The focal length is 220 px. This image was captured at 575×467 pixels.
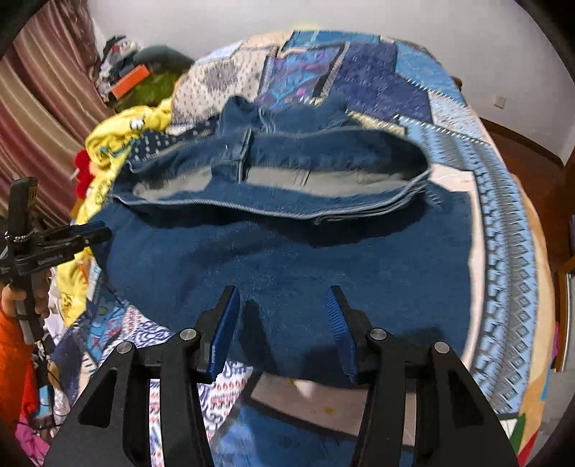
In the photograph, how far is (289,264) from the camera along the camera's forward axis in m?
0.164

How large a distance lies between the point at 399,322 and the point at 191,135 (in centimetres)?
46.6

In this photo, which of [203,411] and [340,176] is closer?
[203,411]

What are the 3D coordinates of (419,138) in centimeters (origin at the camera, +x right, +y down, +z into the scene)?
(21.7, -15.6, 26.9)

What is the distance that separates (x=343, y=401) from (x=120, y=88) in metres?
1.678

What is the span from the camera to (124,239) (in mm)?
219

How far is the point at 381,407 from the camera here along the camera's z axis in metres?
0.041

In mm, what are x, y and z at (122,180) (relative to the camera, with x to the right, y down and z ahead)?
(-245, -90, 275)

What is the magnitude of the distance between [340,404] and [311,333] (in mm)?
60

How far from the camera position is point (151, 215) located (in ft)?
0.747

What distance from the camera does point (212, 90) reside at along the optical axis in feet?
1.467

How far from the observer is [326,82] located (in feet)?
1.052

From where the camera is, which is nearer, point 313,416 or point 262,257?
point 313,416

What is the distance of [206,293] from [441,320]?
0.569 ft

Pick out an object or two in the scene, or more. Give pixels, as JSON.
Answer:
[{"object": "patchwork bedspread", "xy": [503, 223]}]

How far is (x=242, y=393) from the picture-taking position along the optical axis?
131 millimetres

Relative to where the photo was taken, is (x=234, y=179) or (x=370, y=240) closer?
(x=370, y=240)

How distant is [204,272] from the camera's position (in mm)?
172
